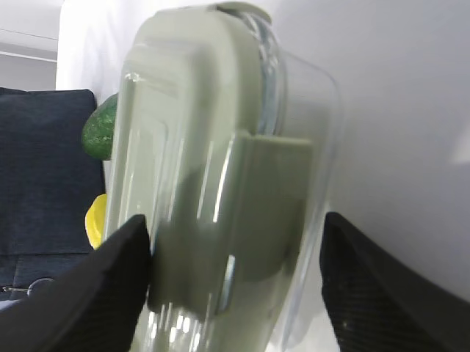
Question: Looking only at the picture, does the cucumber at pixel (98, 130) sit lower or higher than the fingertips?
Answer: higher

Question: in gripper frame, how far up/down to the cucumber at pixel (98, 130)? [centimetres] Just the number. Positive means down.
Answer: 2.5

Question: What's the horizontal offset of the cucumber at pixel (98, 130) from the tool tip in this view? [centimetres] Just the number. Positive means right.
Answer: -10.6

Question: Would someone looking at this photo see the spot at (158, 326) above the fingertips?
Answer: no

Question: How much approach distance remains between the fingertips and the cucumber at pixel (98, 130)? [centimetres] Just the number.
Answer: 18.3

